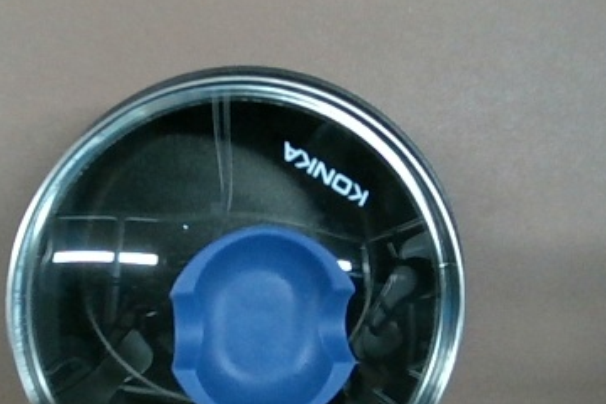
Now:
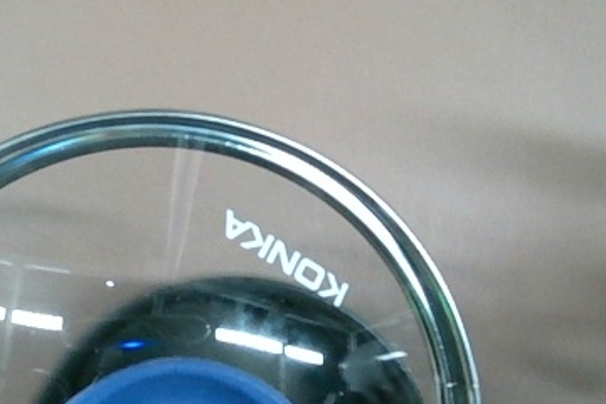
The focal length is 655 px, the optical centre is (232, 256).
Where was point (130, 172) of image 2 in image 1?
out of view
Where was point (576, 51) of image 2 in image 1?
out of view
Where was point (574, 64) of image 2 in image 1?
out of view
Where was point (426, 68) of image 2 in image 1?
out of view
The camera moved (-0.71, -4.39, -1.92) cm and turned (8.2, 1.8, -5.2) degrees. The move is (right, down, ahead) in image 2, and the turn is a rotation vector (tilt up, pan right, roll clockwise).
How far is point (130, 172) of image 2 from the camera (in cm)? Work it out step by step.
Match in image 1: out of view, so can't triangulate
Estimated depth ≈ 34.0 cm
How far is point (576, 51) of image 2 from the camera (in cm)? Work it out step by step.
Match in image 1: out of view, so can't triangulate
Estimated depth ≈ 36.9 cm
